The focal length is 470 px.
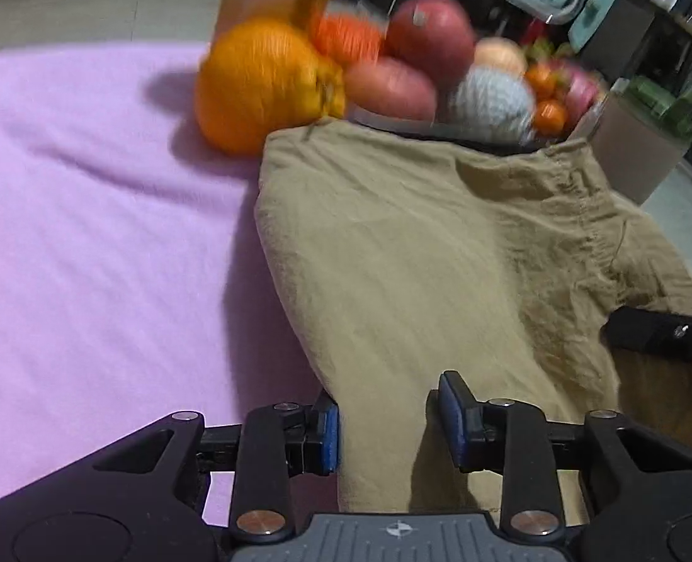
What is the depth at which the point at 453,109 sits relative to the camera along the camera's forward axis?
0.380 meters

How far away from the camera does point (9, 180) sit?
234 mm

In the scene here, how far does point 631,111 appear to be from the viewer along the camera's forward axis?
31.6 centimetres

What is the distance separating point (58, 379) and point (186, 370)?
6.0 cm

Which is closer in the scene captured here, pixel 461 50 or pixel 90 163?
pixel 90 163

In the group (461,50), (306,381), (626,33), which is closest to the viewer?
(306,381)

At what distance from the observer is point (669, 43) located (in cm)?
184.8

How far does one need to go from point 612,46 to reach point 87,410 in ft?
8.468

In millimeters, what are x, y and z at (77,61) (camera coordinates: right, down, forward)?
(-250, -194, 341)

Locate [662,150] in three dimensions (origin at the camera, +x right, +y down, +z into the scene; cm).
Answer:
(26.1, -11.0, 31.6)

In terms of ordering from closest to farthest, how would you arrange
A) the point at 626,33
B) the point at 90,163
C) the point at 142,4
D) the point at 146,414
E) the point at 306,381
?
the point at 146,414 → the point at 306,381 → the point at 90,163 → the point at 142,4 → the point at 626,33

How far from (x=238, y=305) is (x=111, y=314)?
0.065 m

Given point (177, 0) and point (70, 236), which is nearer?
point (70, 236)

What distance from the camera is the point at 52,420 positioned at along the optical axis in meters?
0.161

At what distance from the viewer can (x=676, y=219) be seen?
155.8 centimetres

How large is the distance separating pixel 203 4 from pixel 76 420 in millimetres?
1818

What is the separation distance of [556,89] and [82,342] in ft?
1.515

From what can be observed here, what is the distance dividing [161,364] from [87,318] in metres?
0.044

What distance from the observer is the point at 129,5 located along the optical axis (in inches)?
53.76

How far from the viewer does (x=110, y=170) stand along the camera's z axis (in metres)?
0.266

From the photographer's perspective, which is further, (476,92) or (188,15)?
(188,15)

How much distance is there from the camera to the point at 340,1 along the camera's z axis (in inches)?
77.36

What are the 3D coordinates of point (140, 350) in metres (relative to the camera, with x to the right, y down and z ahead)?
(-0.094, 0.031, 0.197)
